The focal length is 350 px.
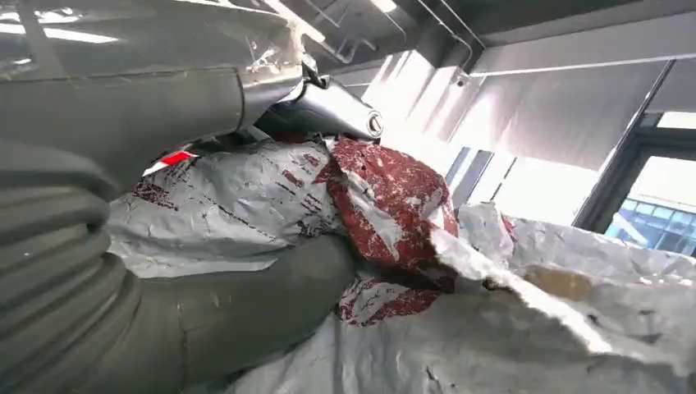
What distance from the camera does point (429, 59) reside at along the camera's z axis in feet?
11.329

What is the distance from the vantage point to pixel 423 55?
3.417 meters

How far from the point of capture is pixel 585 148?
2.256 meters

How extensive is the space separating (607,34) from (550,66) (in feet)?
1.234

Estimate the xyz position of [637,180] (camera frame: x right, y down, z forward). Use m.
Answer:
(1.751, -0.107, 2.142)

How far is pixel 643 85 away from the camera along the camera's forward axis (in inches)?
82.65

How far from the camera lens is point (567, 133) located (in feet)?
7.822

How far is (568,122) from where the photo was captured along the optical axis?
2.408 metres

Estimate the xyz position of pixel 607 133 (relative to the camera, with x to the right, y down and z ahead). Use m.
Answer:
(1.590, -0.407, 2.174)

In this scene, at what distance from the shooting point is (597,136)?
2215 mm

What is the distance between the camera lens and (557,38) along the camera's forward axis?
2.625 m

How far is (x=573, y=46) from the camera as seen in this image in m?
2.482

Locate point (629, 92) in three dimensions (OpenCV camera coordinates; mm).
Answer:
(1708, -656, 2145)
